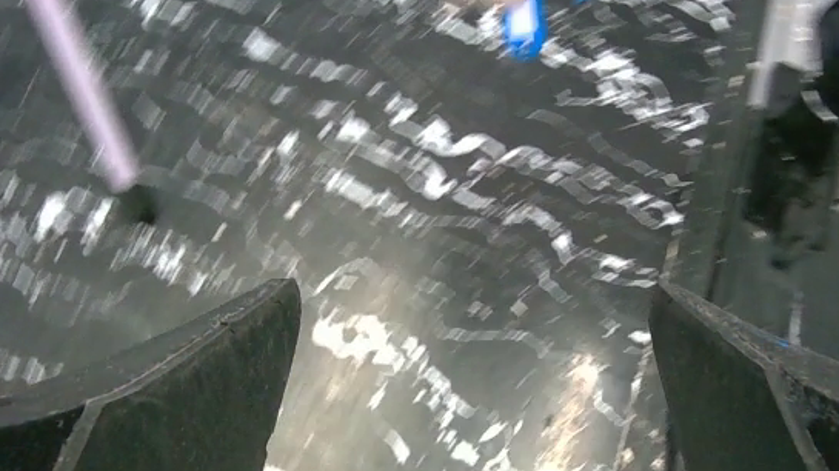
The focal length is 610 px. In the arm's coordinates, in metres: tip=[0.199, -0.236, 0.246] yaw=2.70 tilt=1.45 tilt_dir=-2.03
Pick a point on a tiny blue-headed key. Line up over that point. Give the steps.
Tiny blue-headed key: at (525, 20)
Going straight down, the gripper lands at: (404, 469)
Gap right in the image ≈ 0.035 m
Gap up in the image ≈ 0.189 m
Image right, in the arm's axes = (cos(yaw), sin(yaw)) = (cos(2.70), sin(2.70)) = (-0.904, 0.427)
Image up, in the arm's axes = (-sin(yaw), cos(yaw)) = (-0.427, -0.904)
Move = gap right × image right + gap up × image up = 0.035 × (-0.904, 0.427) + 0.189 × (-0.427, -0.904) = (-0.112, -0.156) m
Goal = tip + move = (0.199, -0.236) + (-0.112, -0.156) = (0.087, -0.392) m
Distance to move = √((-0.112)² + (-0.156)²) = 0.192 m
Lined up before moving (within 0.02 m)? 0.192 ≥ 0.02, so no
